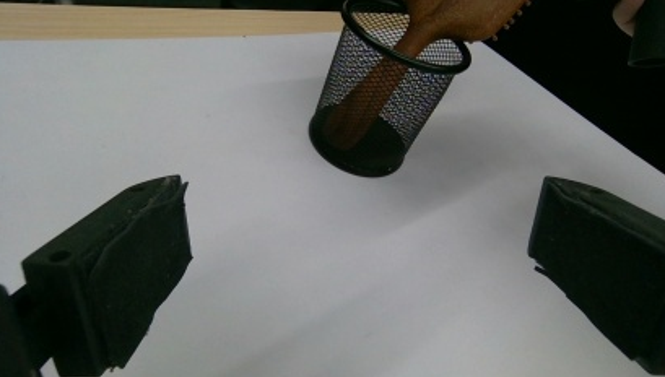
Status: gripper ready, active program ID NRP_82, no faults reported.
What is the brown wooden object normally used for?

Brushing hair

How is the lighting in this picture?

The lighting is rather dim, with soft shadows on the white surface.

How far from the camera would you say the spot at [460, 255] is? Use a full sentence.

The spot at [460, 255] appears at a camera distance of 24.6 cm.

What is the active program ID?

NRP_82

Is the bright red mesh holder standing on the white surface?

The mesh holder is black, not bright red.

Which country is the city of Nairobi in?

Kenya

